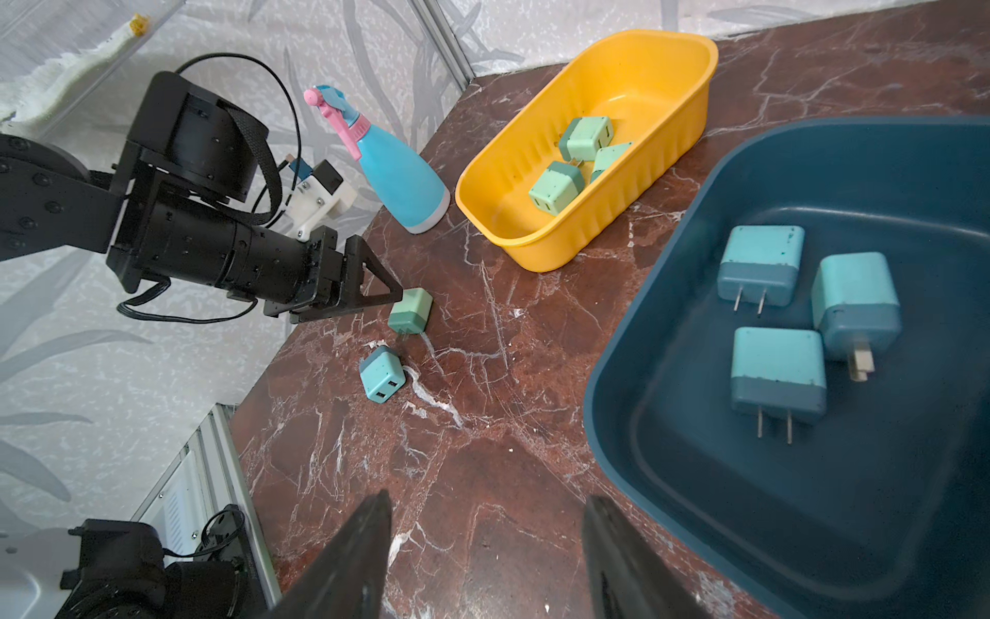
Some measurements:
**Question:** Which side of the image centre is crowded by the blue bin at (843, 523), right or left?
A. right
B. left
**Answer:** A.

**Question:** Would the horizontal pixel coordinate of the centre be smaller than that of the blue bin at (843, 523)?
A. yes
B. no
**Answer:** A.

